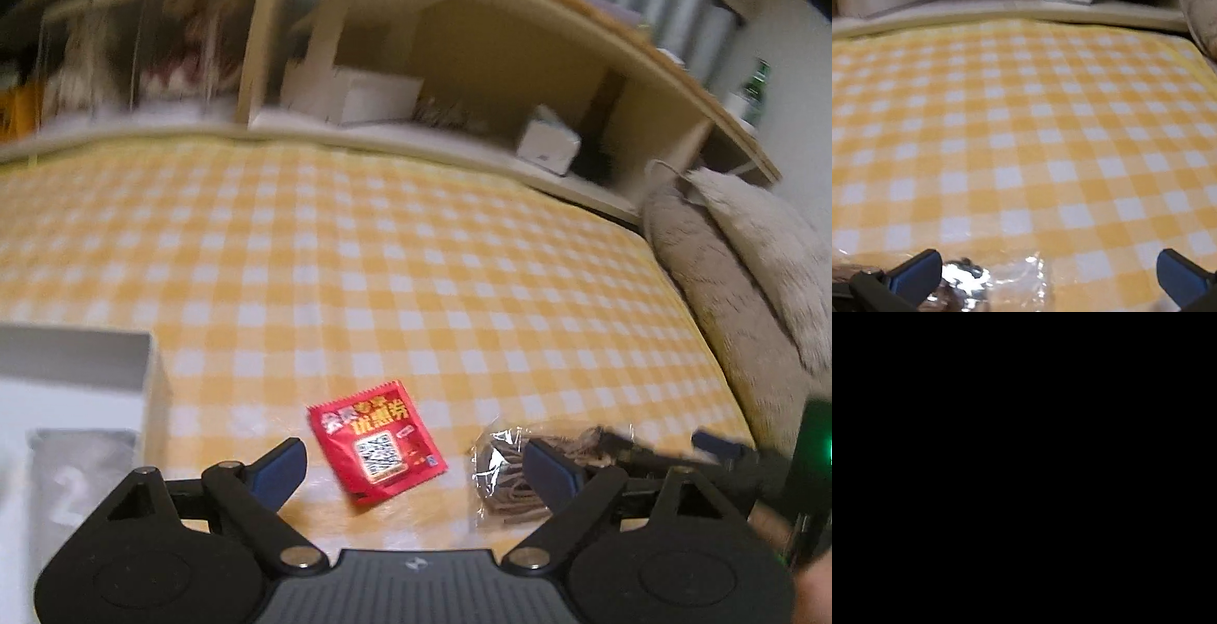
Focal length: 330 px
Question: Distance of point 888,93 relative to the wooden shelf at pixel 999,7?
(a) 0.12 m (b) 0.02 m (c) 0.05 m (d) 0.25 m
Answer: (d)

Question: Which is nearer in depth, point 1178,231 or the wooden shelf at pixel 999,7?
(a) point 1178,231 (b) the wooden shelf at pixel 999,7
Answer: (a)

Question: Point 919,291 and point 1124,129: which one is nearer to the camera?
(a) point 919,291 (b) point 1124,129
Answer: (a)

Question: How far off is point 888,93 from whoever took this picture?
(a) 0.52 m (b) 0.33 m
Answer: (b)

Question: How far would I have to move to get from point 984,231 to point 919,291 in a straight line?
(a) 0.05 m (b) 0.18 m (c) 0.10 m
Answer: (c)

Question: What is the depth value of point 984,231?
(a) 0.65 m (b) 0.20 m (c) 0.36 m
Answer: (b)

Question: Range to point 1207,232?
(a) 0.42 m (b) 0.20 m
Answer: (b)

